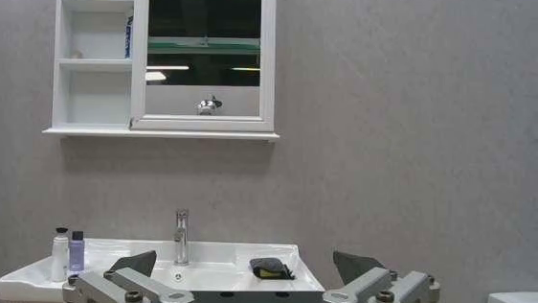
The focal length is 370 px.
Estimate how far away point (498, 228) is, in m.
1.284
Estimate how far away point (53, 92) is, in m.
1.348
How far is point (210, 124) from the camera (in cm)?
121.2
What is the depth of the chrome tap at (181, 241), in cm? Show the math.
Actual size ≈ 18.9 cm
Edge pixels: (181, 209), (181, 265)
Size in pixels = 265 − 209 = 56 px
Depth = focal length × actual size ÷ size in pixels = 370 × 18.9 ÷ 56 = 124.9 cm
